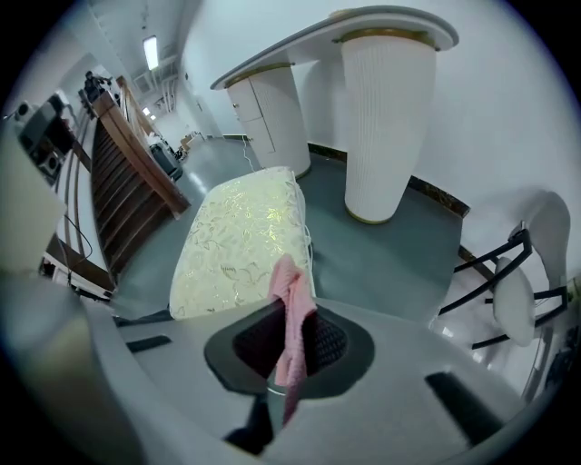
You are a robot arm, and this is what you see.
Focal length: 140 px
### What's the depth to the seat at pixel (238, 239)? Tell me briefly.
The seat at pixel (238, 239) sits about 9 inches away.

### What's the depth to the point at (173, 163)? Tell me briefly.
The point at (173, 163) sits about 72 inches away.

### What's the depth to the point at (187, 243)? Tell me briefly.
The point at (187, 243) sits about 10 inches away.

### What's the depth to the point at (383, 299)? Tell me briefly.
The point at (383, 299) sits about 18 inches away.

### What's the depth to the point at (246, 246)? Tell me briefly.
The point at (246, 246) sits about 8 inches away.

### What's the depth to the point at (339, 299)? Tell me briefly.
The point at (339, 299) sits about 20 inches away.

